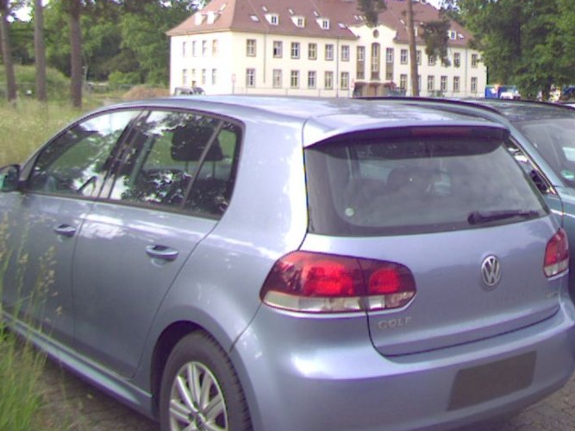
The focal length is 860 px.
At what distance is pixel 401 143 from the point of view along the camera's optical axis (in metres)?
3.19

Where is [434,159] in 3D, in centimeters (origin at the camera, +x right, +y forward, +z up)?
(63, 363, 23)

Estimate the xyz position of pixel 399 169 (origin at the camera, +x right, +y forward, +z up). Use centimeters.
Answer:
(46, 344, 18)

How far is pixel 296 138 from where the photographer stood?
10.5ft

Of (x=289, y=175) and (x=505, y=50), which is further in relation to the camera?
(x=505, y=50)

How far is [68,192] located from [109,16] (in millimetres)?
48773

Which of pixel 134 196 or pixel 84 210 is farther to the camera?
pixel 84 210

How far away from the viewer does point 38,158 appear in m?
4.75

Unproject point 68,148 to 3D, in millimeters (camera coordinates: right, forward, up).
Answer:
(-1083, 4383, 328)

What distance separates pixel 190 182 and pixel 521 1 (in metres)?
75.6

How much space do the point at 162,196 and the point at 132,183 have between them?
0.36 meters

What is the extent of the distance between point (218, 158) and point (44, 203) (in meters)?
1.42

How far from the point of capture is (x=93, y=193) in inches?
163

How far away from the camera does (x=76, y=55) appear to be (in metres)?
47.3

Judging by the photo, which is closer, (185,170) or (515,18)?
(185,170)

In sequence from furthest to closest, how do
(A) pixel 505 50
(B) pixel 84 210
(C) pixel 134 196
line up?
1. (A) pixel 505 50
2. (B) pixel 84 210
3. (C) pixel 134 196

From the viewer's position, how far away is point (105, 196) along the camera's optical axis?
4029 millimetres

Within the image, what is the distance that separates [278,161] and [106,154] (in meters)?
1.22

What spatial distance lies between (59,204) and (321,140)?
1.86m

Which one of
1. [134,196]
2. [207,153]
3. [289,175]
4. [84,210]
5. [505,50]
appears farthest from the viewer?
[505,50]

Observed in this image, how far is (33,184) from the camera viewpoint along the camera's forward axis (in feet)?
15.6

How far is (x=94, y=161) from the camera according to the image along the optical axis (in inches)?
166

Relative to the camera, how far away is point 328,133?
309 cm
